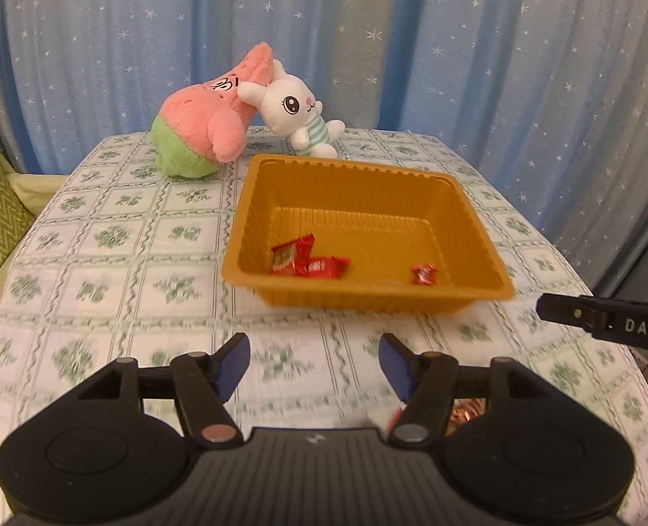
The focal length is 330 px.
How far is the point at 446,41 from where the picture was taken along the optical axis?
60.7 centimetres

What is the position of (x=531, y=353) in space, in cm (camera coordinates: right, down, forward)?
(23.1, 10.1, 30.1)

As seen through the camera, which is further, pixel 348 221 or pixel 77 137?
pixel 77 137

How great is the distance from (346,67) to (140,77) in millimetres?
538

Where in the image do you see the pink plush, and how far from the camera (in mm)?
(211, 118), 397 mm

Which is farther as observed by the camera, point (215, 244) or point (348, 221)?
point (348, 221)

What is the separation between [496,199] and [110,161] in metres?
0.708

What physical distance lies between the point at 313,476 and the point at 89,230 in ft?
1.426

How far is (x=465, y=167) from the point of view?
613 mm

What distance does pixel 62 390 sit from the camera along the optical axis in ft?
0.669

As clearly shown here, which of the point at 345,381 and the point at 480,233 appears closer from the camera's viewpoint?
the point at 345,381

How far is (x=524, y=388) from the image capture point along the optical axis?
2.99 inches

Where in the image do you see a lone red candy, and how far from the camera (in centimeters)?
(423, 273), 34.9 centimeters

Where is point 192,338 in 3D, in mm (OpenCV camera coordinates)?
(-118, 69, 274)

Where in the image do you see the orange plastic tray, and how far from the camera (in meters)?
[479, 228], 0.343 meters

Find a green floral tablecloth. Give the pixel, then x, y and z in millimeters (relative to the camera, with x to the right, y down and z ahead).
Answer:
(118, 263), at (-232, 1, 321)

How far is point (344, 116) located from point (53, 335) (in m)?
0.694

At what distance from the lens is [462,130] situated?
0.791m

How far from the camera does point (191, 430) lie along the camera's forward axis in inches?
2.37

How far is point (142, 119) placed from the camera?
749 millimetres

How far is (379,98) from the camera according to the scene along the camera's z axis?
26.04 inches
